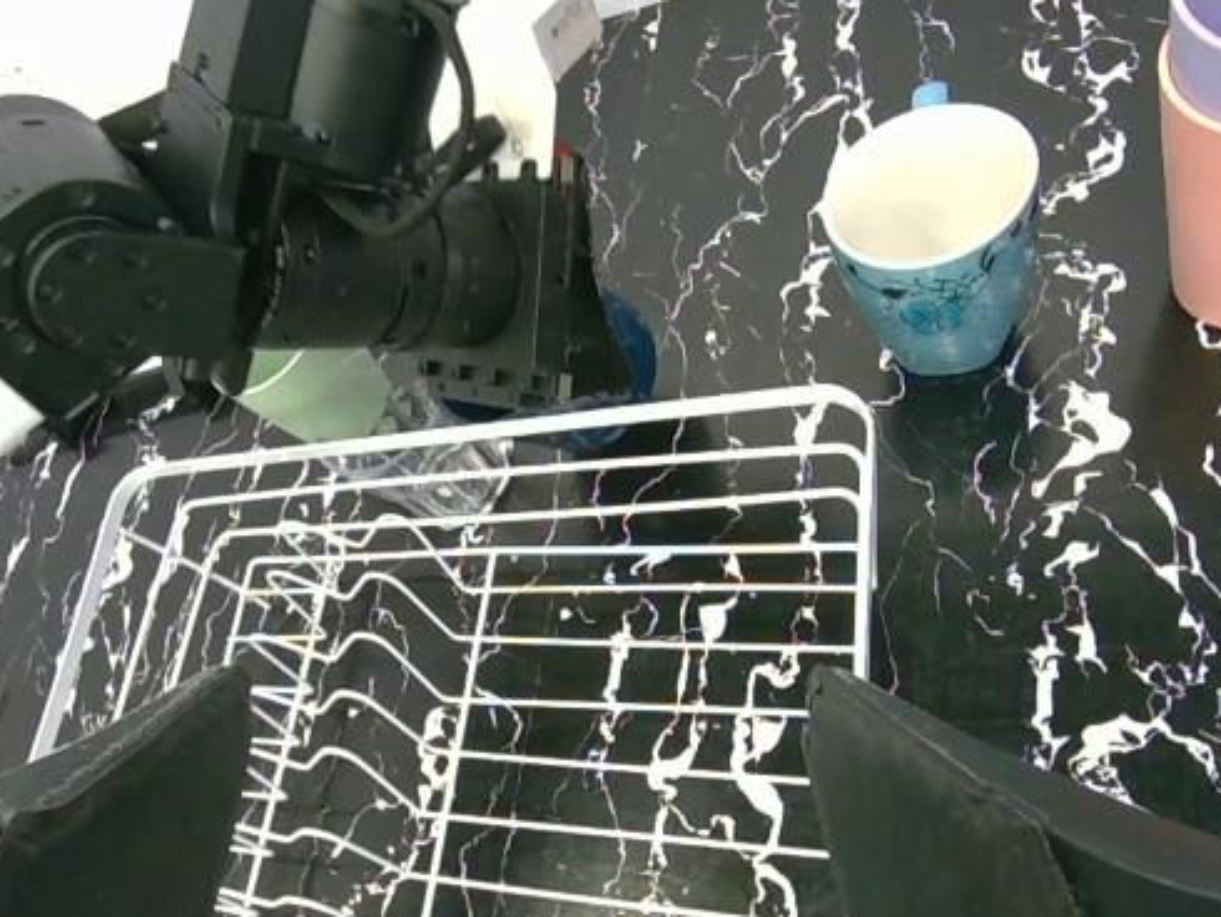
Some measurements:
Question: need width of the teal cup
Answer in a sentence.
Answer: The teal cup is approximately 79 mm in width.

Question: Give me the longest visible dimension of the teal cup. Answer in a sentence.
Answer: Based on the photo, the length of the teal cup is estimated at 126 mm.

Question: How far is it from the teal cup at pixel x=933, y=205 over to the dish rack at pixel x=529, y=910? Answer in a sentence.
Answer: The distance from the teal cup at pixel x=933, y=205 to the dish rack at pixel x=529, y=910 is 366 mm.

